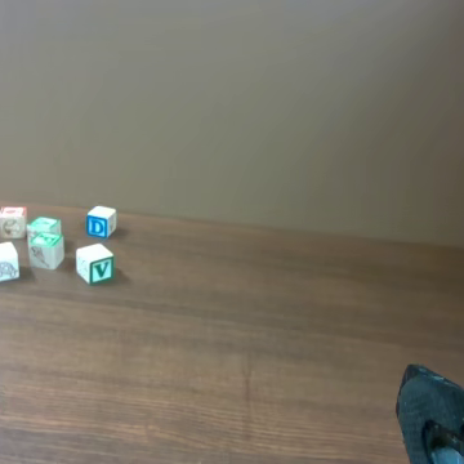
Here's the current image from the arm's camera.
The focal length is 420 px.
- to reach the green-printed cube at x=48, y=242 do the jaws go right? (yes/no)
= no
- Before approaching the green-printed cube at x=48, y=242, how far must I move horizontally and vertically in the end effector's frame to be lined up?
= left by 16.4 cm, down by 12.9 cm
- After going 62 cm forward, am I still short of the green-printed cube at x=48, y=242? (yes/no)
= no
